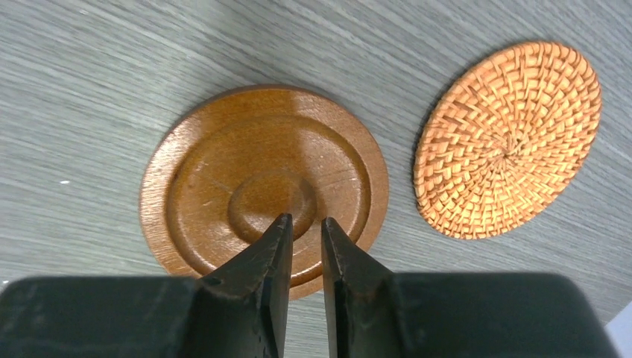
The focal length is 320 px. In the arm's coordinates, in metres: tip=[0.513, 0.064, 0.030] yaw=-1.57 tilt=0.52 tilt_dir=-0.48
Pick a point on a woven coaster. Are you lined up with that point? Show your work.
Woven coaster: at (510, 130)
Spot straight below the gripper: (303, 218)
Offset right in the image ≈ 0.105 m
Offset up in the image ≈ 0.037 m
Image right, in the arm's axes = (cos(yaw), sin(yaw)) = (cos(-1.57), sin(-1.57)) = (0.001, -1.000)
Image up, in the arm's axes = (-sin(yaw), cos(yaw)) = (1.000, 0.001)
Move = offset right * image right + offset up * image up = 0.105 * (0.001, -1.000) + 0.037 * (1.000, 0.001) = (0.037, -0.105) m
Goal = tip + move = (0.513, 0.064) + (0.037, -0.105) = (0.550, -0.041) m
Distance to move = sqrt(0.037^2 + (-0.105)^2) = 0.111 m
Lined up (within 0.02 m)? 0.111 >= 0.02, so no
